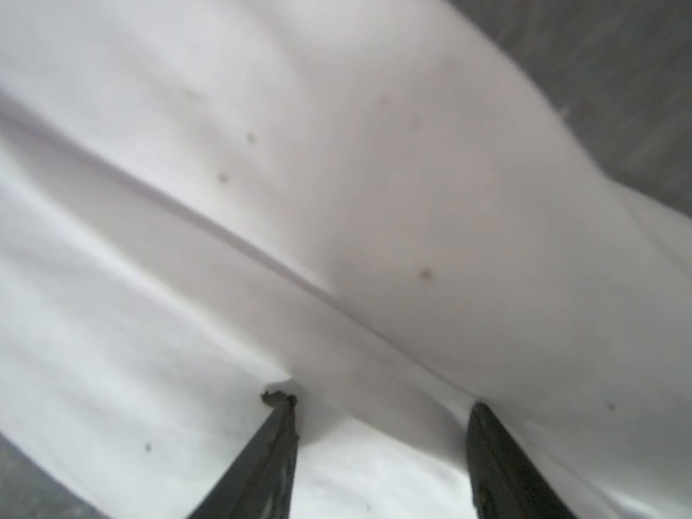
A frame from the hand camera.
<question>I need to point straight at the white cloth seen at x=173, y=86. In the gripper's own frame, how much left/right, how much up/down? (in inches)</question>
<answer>Left: 2.0 inches and up: 3.2 inches</answer>
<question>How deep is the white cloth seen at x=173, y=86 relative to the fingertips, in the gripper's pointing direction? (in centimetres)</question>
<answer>1.9 centimetres</answer>
